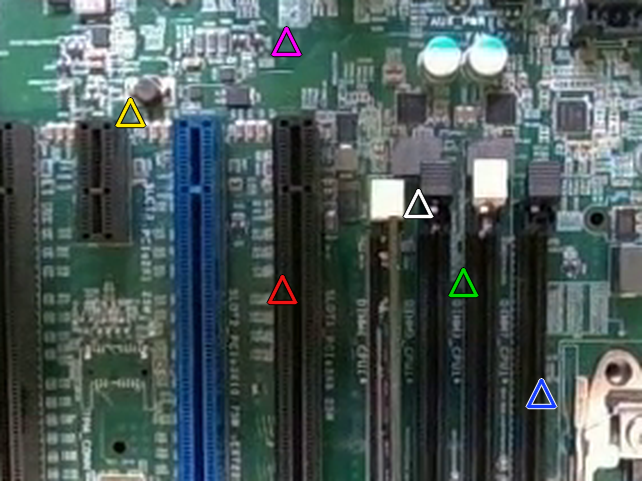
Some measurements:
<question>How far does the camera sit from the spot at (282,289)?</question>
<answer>18.3 cm.</answer>
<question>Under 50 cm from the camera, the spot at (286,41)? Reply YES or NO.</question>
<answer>YES.</answer>
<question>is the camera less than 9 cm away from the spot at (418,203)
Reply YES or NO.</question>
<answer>NO.</answer>
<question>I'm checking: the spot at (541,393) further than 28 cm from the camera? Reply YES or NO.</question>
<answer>NO.</answer>
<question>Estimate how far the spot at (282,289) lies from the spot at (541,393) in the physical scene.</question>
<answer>5.8 cm.</answer>
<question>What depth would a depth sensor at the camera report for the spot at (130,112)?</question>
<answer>19.5 cm.</answer>
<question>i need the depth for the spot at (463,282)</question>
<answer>18.8 cm.</answer>
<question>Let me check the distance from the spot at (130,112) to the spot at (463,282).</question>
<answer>8.0 cm.</answer>
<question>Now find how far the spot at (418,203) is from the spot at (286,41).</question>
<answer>4.4 cm.</answer>
